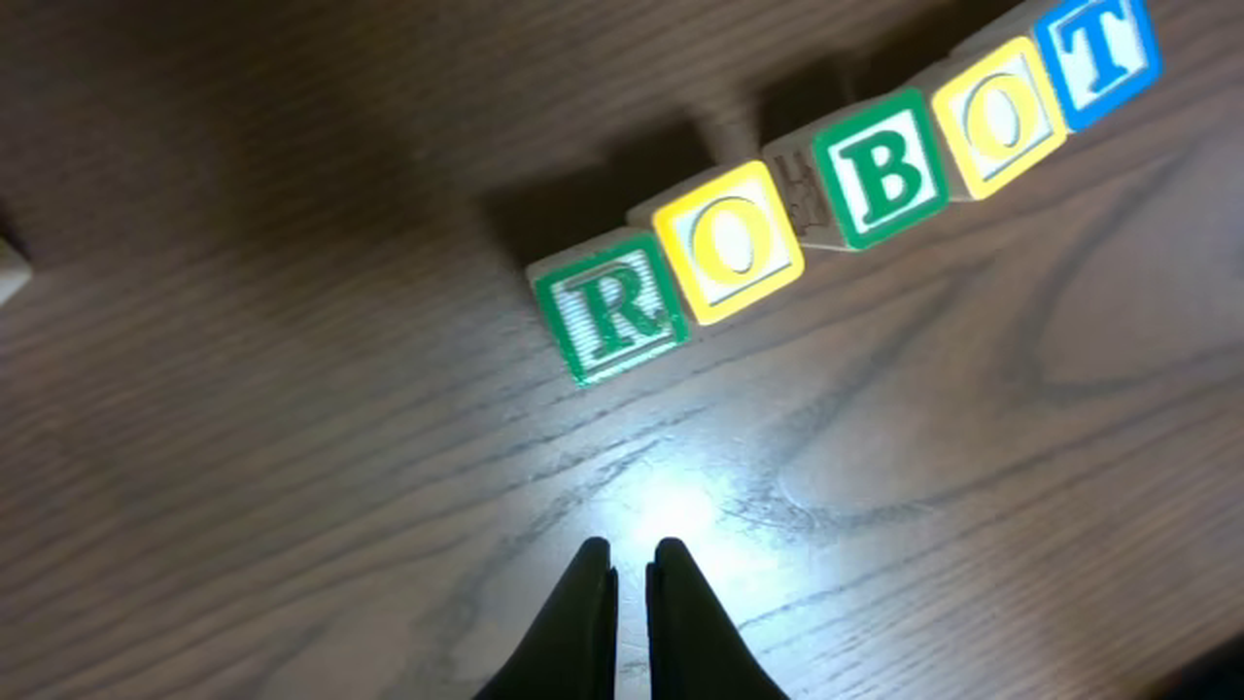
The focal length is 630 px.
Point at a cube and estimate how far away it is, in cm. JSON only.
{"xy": [603, 284], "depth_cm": 14.2}
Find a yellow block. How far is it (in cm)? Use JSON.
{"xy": [996, 105], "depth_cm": 15.0}
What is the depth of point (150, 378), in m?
0.15
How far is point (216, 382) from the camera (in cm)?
15.8
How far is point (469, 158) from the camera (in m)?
0.16
